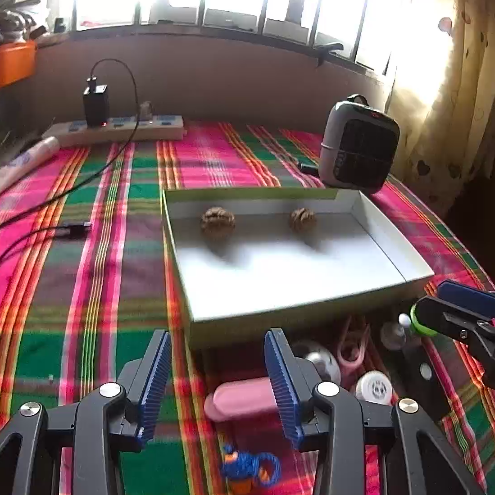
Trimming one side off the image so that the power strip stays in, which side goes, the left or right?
right
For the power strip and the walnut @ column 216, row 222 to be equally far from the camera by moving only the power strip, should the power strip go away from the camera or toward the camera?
toward the camera
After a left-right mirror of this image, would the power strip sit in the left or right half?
right
